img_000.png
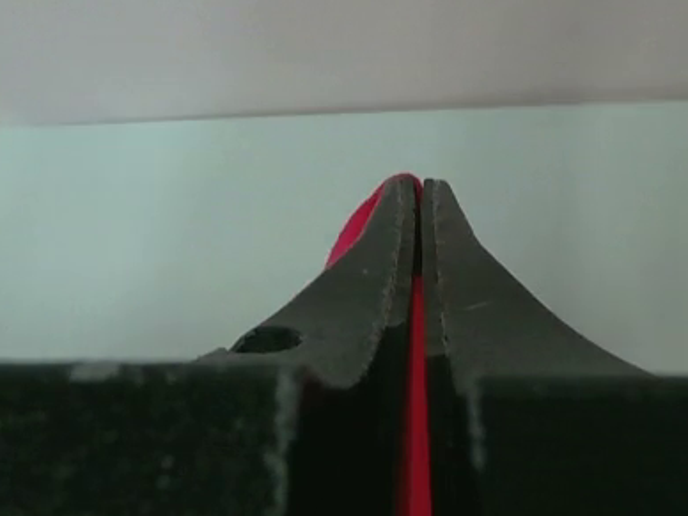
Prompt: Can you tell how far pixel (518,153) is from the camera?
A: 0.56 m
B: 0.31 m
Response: A

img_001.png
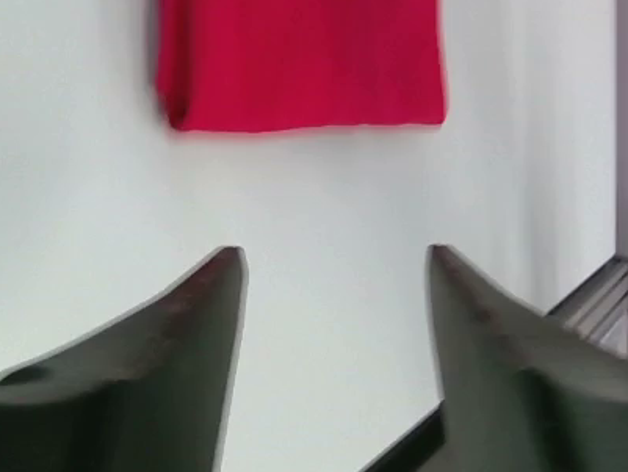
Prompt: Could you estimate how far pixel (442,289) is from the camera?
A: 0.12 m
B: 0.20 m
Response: A

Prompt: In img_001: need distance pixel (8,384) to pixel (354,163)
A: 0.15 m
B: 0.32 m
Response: B

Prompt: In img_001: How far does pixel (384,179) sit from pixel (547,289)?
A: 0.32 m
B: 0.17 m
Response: A

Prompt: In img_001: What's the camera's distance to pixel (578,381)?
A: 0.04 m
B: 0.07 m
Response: B

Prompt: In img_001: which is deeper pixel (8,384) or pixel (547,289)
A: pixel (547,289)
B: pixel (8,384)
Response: A

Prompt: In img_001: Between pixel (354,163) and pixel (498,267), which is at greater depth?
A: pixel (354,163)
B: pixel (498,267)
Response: B

